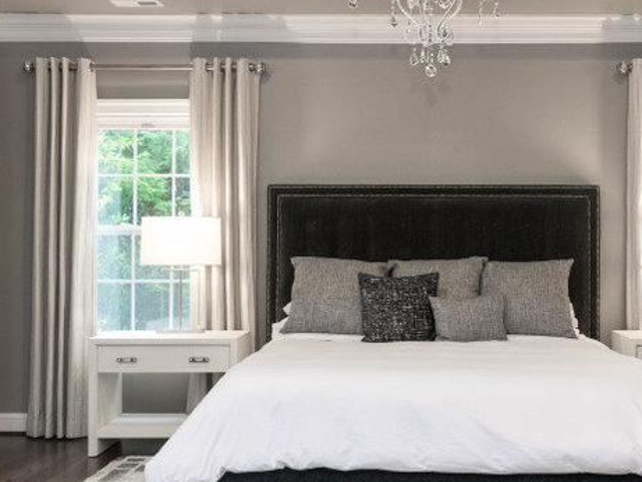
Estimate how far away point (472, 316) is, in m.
4.45
